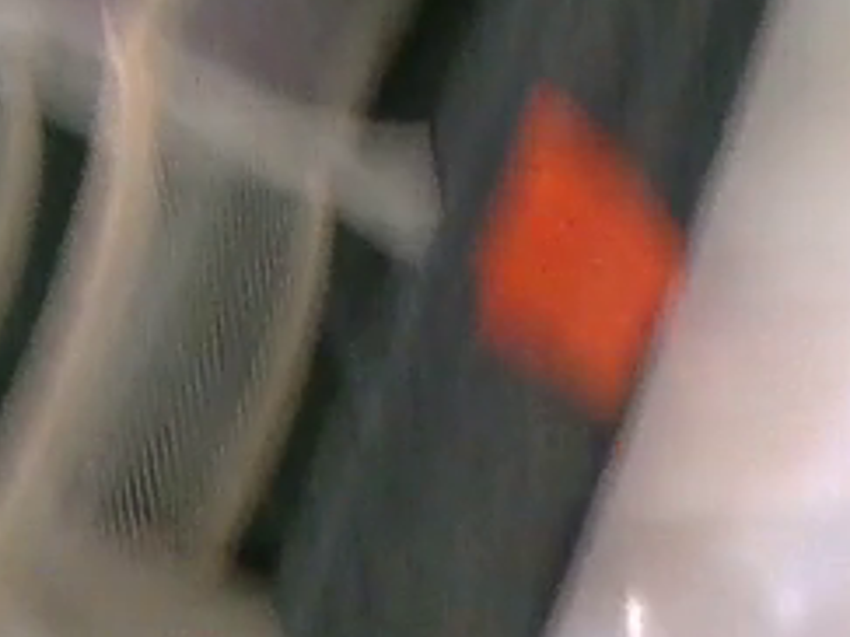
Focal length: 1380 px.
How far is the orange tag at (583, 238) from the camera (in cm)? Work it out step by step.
Real size ≈ 3.0 cm
Edges: (529, 374), (618, 153)
Apparent size = √((618 - 529)² + (374 - 153)²) = 238 px
Depth = focal length × real size / apparent size = 1380 × 3.0 / 238 = 17.4 cm
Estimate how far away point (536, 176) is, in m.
0.153
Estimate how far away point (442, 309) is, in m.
0.144
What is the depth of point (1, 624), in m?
0.170
